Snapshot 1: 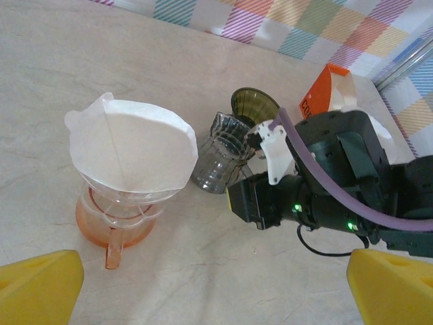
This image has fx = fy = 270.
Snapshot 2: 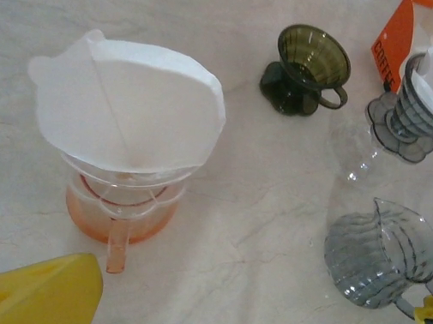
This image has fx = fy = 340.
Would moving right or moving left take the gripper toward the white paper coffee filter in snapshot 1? left
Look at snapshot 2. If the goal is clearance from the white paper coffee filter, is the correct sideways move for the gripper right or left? right
